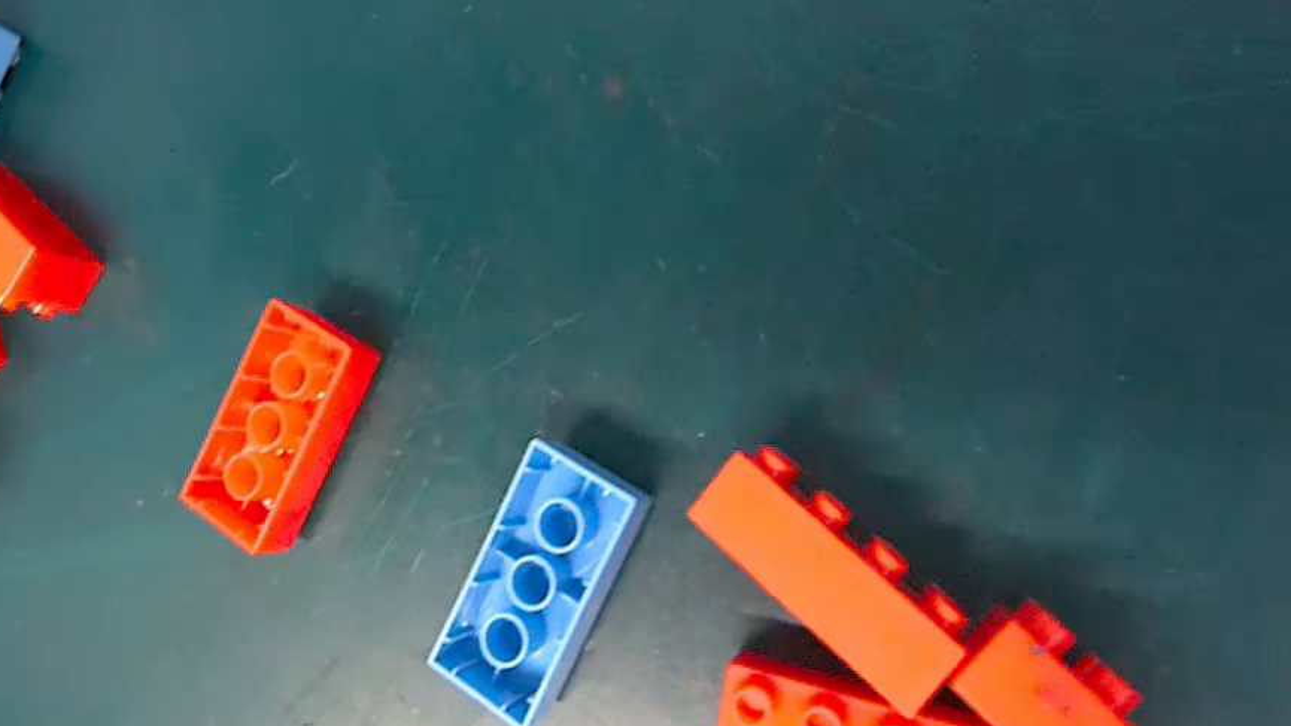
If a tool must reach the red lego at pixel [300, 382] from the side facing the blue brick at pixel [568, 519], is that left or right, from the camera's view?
right

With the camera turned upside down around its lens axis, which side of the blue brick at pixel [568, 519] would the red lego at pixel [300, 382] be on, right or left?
right

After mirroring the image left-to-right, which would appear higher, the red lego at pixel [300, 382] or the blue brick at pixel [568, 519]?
the red lego

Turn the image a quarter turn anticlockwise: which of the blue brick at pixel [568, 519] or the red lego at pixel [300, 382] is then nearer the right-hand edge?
the blue brick

